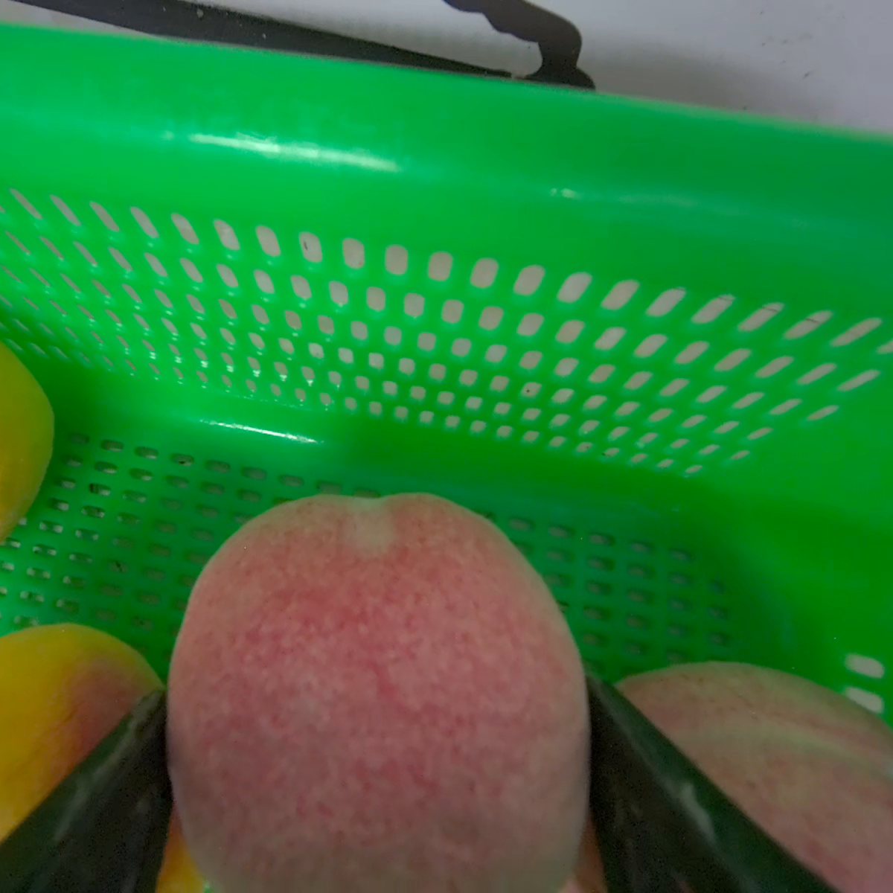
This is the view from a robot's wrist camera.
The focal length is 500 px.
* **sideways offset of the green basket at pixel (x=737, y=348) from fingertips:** right by 2.6 in
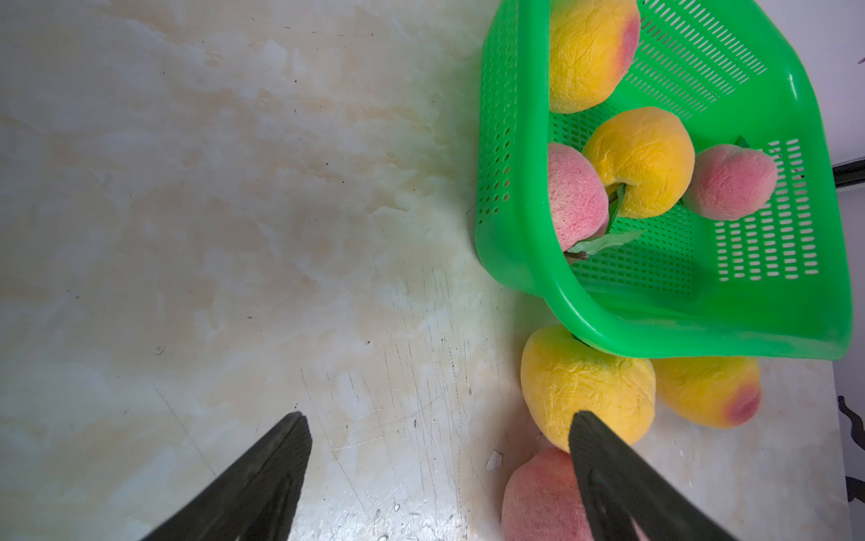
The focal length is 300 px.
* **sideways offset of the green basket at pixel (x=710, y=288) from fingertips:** right by 11.9 in
